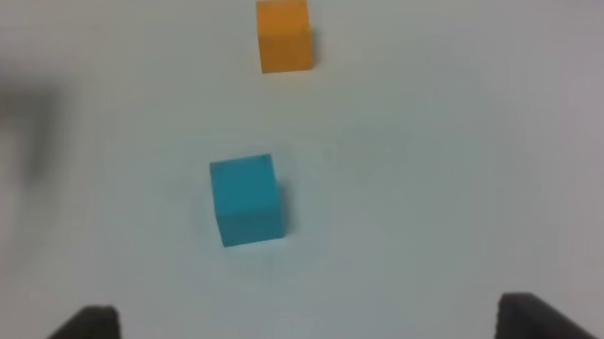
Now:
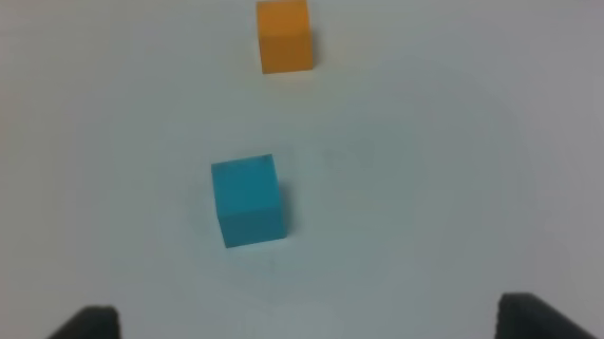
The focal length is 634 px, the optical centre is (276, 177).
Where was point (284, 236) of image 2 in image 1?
[283, 235]
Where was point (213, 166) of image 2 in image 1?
[211, 165]
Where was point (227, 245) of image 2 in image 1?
[225, 244]
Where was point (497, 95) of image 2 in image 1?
[497, 96]
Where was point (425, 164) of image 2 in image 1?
[424, 164]
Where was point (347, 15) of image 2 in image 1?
[348, 14]
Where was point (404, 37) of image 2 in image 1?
[405, 37]
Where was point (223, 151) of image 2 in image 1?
[221, 150]
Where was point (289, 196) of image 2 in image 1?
[288, 196]
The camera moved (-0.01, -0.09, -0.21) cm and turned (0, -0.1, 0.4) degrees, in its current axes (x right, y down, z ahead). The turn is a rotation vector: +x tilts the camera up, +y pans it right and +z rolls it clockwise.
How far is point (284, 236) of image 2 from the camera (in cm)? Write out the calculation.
Same point in image 1: (283, 235)
Lens distortion: small
Corrected for the turn = (283, 235) rotated by (0, 0.1, -0.4) degrees = (285, 235)
Disparity in x = 285 - 284 = 1 px, too small to triangulate
Depth by eye ≈ 41.0 cm
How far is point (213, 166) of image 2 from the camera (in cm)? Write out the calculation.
Same point in image 1: (211, 165)
Lens distortion: small
Corrected for the turn = (211, 165) rotated by (0, 0.1, -0.4) degrees = (212, 165)
Disparity in x = 212 - 213 = -1 px, too small to triangulate
Depth by eye ≈ 40.4 cm
